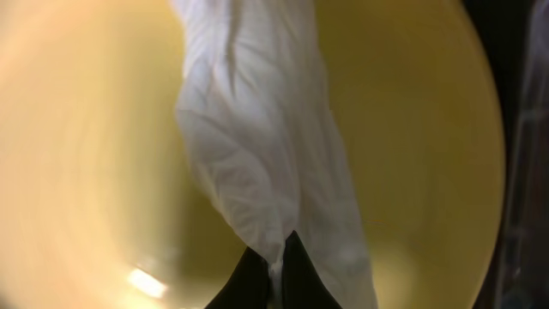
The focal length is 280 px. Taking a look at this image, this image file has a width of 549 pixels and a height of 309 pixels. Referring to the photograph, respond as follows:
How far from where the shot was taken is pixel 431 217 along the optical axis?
4.16 inches

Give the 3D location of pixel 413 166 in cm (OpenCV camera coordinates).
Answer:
(5.4, 0.5, 10.6)

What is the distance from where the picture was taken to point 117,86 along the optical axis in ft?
0.31

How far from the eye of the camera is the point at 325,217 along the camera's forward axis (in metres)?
0.10

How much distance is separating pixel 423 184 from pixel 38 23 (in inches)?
5.56

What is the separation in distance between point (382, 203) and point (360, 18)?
0.07m

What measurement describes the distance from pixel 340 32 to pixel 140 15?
69 millimetres

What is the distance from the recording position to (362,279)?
0.345 ft

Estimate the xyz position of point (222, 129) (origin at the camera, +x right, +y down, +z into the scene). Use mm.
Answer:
(-17, -8, 98)

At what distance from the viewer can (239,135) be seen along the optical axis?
0.10 m

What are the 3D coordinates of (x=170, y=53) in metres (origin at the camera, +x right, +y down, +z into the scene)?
(-0.035, -0.034, 0.095)

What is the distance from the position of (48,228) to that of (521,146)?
0.579 feet

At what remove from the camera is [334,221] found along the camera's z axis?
0.10m

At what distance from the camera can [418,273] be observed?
4.20 inches

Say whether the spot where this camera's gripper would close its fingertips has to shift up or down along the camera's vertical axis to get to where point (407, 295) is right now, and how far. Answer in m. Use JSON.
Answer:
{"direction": "down", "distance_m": 0.020}

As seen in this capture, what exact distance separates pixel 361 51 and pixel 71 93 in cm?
10.2

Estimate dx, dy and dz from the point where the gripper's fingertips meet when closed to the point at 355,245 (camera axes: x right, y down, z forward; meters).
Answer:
(0.032, 0.000, 0.011)

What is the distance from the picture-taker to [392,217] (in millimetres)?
107

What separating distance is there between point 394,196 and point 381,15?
6.7 cm

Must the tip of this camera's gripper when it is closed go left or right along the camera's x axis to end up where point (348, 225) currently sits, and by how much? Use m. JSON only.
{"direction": "right", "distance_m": 0.029}

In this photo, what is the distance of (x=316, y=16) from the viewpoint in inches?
3.90

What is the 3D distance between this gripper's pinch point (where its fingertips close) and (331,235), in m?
0.02
